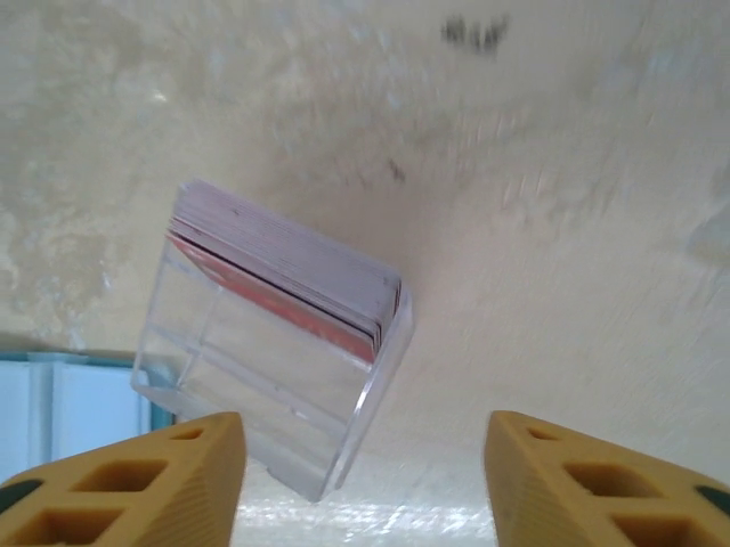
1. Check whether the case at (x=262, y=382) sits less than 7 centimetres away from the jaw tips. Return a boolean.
False
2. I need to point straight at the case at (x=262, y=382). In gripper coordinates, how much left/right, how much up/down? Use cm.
5.6 centimetres to the left; 8.9 centimetres down.
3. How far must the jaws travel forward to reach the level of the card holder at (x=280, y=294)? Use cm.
Roughly 6.2 centimetres.
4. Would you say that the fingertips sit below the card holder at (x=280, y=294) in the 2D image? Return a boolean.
True.
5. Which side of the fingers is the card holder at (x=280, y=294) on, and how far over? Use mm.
29 millimetres to the left.
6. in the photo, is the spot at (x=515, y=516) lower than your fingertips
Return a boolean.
True.
